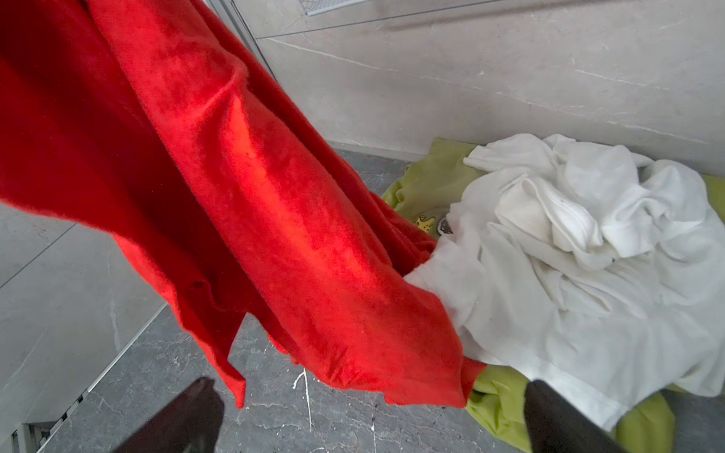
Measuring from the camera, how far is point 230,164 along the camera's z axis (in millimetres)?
131

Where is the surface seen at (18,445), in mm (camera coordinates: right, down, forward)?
(-562, 335, 537)

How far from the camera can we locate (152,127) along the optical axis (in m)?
0.135

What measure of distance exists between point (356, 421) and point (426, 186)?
0.276 metres

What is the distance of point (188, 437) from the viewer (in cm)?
7.9

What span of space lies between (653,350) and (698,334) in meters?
0.038

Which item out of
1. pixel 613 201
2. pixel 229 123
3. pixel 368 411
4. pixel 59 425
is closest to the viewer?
pixel 229 123

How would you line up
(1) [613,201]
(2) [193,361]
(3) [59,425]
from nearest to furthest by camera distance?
(1) [613,201]
(2) [193,361]
(3) [59,425]

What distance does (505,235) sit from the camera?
27.1 cm

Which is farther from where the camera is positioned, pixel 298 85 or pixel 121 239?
pixel 298 85

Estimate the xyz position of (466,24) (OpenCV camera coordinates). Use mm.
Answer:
(131, -240, 378)

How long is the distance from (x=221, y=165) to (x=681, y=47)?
41.3 cm

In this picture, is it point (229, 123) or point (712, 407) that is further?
point (712, 407)

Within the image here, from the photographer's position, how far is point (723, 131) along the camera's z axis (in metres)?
0.305

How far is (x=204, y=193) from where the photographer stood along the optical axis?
13.5 centimetres

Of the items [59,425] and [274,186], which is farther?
[59,425]

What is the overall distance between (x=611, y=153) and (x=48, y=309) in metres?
0.848

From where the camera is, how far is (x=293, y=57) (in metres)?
0.625

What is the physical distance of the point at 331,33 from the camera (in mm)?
522

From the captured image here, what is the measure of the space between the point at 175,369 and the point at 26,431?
30.0 centimetres

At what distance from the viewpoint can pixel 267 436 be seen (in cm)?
38.7

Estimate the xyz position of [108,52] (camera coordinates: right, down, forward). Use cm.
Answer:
(-9.7, -6.3, 11.9)

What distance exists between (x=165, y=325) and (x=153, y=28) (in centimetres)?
59.6
